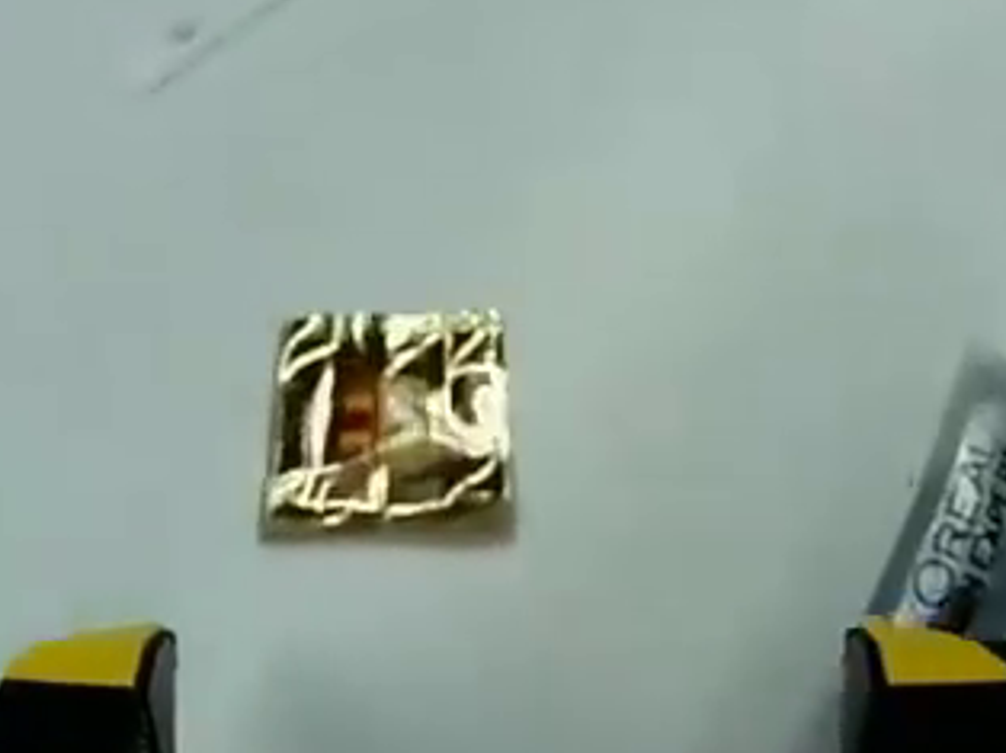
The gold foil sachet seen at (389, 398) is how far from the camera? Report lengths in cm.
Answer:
17.7 cm
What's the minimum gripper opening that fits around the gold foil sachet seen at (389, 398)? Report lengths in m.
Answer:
0.062 m
